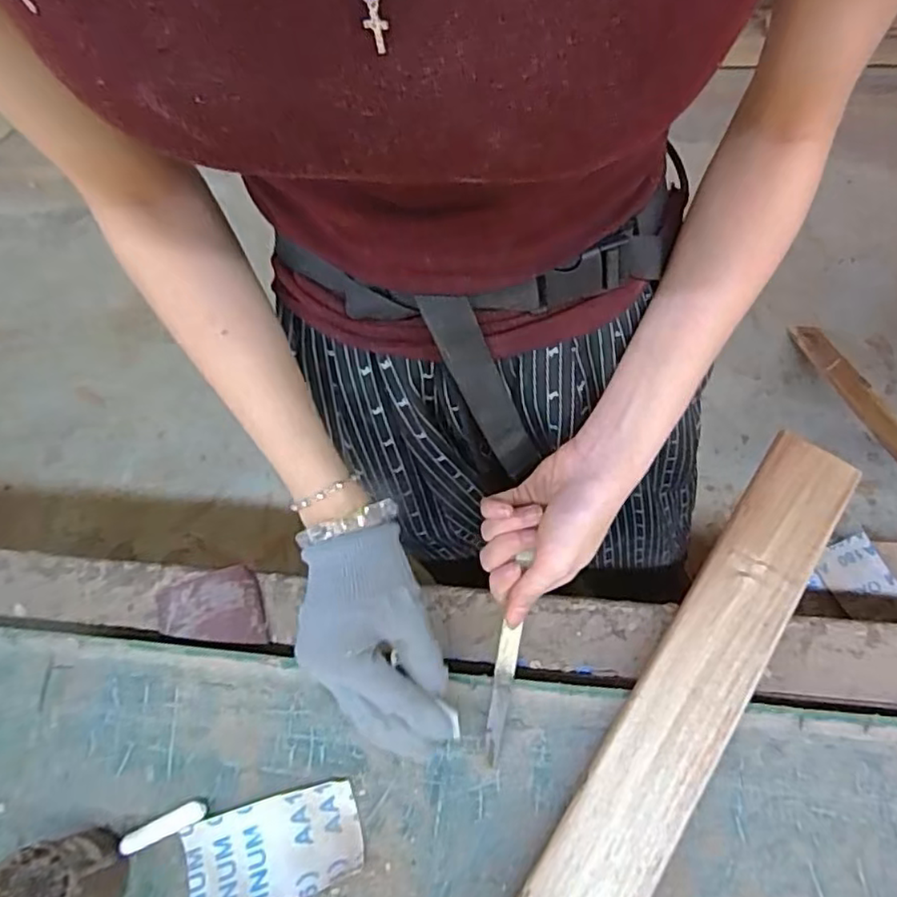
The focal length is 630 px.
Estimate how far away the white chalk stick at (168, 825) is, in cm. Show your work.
Endpoints: (118, 851), (208, 806)
Physical size ~ 5.9 cm
Apparent size = sqrt((208 - 118)**2 + (851 - 806)**2) = 101 px
Distance = focal length * physical size / apparent size = 630 * 5.9 / 101 = 36.8 cm
